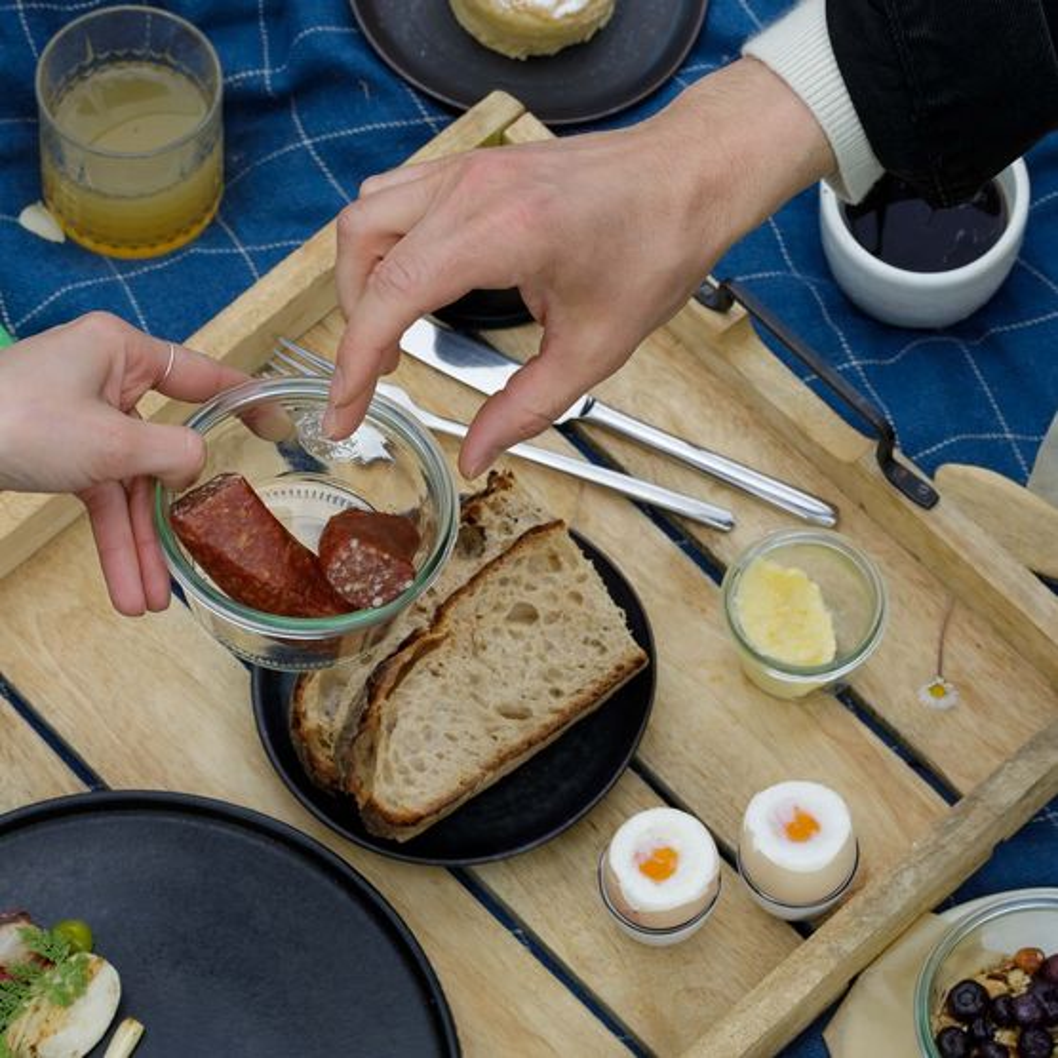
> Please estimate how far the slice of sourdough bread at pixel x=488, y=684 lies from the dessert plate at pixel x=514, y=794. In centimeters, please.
4.2
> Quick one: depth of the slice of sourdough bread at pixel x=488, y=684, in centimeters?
113.0
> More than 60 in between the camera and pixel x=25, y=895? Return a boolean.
false
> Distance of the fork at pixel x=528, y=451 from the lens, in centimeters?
118.0
